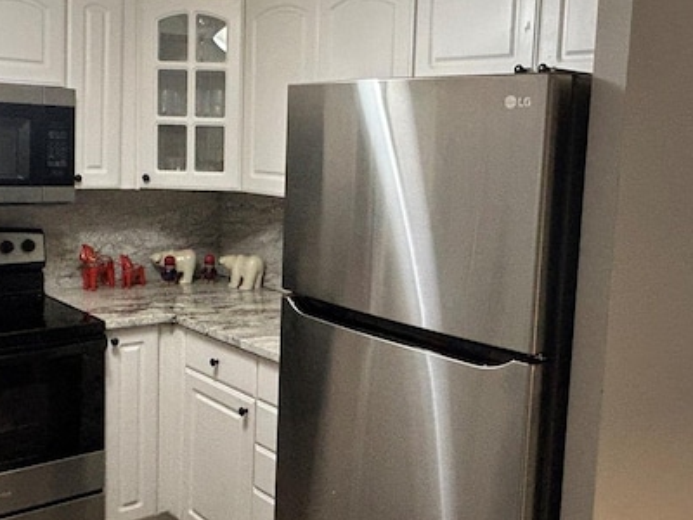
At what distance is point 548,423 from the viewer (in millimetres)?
1641

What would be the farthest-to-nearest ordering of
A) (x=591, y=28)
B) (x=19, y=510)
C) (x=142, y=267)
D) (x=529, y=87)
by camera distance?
(x=142, y=267) > (x=19, y=510) > (x=591, y=28) > (x=529, y=87)

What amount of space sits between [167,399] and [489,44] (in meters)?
1.65

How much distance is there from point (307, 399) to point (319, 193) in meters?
0.50

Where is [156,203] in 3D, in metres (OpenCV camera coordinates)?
(-0.81, -0.24, 3.60)

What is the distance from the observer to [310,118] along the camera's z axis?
2.01 meters

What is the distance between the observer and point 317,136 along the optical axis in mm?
1994

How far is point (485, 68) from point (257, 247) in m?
1.56

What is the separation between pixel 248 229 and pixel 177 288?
426 millimetres

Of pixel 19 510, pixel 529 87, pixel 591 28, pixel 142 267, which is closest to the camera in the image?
pixel 529 87

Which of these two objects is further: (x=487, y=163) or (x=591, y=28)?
(x=591, y=28)

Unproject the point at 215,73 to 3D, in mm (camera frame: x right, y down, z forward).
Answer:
(-495, -705, 3210)

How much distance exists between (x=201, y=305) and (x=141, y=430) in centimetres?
49

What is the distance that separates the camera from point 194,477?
3017 millimetres

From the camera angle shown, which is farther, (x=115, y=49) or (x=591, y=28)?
(x=115, y=49)

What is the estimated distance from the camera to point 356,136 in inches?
74.1

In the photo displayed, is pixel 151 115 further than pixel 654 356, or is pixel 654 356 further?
pixel 151 115

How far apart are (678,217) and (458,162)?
426mm

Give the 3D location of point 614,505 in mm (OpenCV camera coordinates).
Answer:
(505, 463, 1654)

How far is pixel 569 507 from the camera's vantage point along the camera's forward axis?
1.65 metres

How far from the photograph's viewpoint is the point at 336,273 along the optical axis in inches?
77.0

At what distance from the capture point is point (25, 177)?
2842mm

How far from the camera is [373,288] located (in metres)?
1.86
